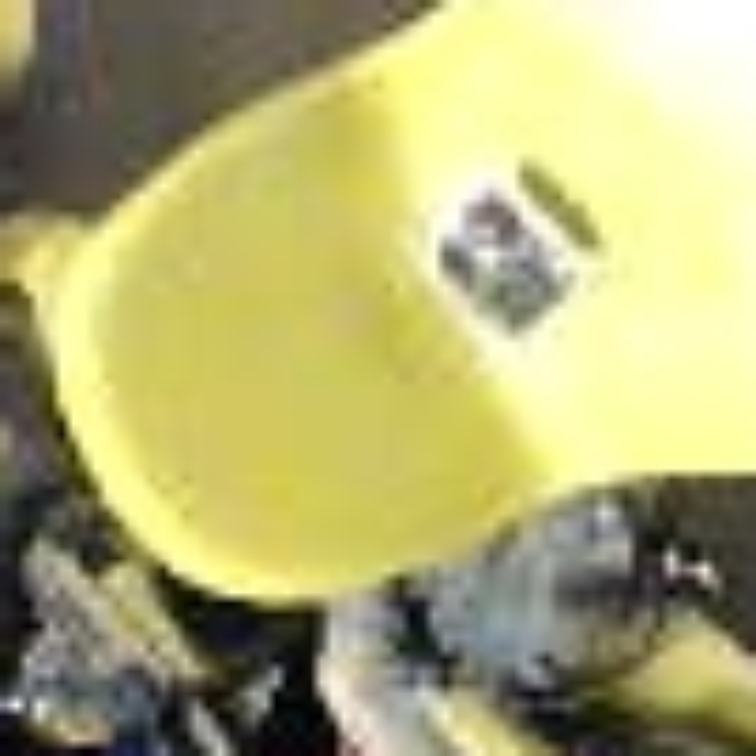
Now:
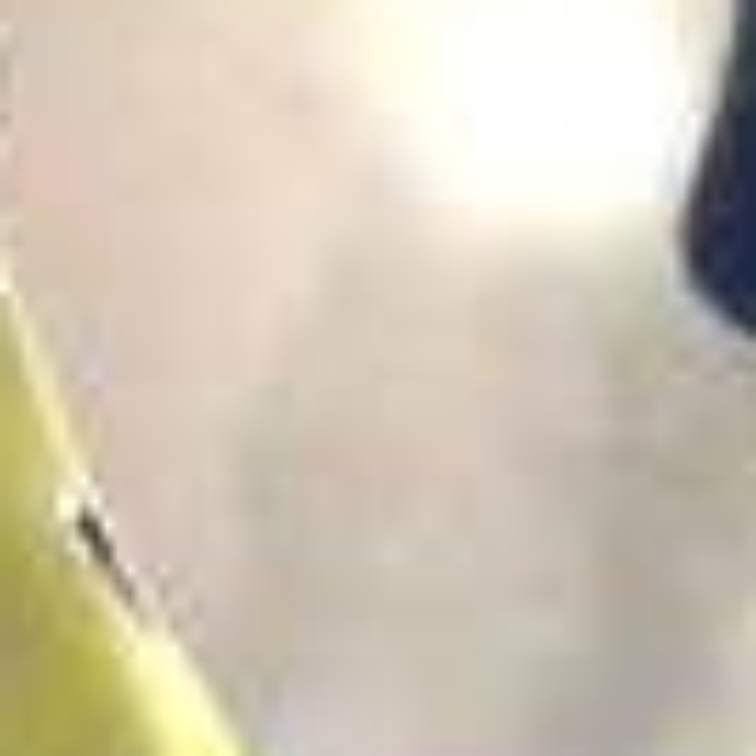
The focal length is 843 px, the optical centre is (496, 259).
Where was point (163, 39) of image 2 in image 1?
out of view
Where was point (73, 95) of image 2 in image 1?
out of view
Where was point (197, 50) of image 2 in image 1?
out of view
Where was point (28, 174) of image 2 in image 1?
out of view
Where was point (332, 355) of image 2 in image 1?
out of view
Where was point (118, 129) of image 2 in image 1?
out of view
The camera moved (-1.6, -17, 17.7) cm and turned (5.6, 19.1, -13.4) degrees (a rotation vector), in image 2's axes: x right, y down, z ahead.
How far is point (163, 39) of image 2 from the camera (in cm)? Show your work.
In image 1: out of view, so can't triangulate
Estimated depth ≈ 12.5 cm
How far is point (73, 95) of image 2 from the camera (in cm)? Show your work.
In image 1: out of view, so can't triangulate
Estimated depth ≈ 13.5 cm
